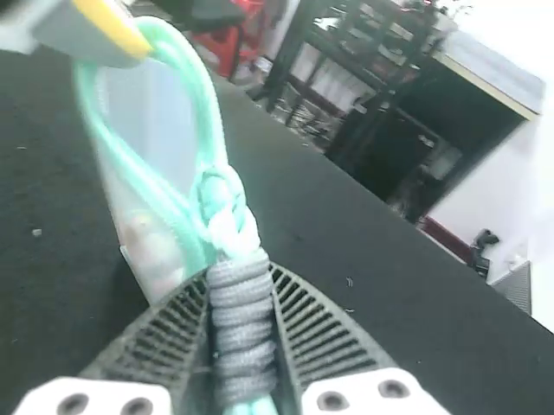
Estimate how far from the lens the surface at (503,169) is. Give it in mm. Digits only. 1682
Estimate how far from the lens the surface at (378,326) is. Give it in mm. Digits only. 377
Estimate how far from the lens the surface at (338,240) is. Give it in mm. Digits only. 438
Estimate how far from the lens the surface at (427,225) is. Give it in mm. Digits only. 1975
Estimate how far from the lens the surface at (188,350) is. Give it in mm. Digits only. 87
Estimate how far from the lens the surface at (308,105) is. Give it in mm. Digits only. 2029
